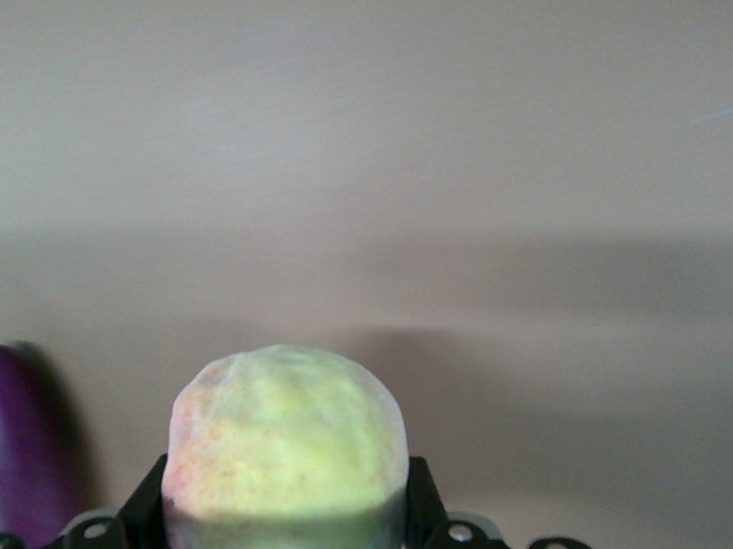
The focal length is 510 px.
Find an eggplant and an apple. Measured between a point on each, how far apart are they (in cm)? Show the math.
Eggplant: at (25, 430), depth: about 24.3 cm
Apple: at (283, 482), depth: about 11.4 cm
Difference across the image: about 13.7 cm
Depth difference = 24.3 - 11.4 = 12.9 cm
Distance = sqrt(difference across the image^2 + depth difference^2) = sqrt(13.7^2 + 12.9^2) = 18.8 cm
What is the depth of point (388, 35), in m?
0.203
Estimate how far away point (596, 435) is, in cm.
20.9
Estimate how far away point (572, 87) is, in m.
0.191
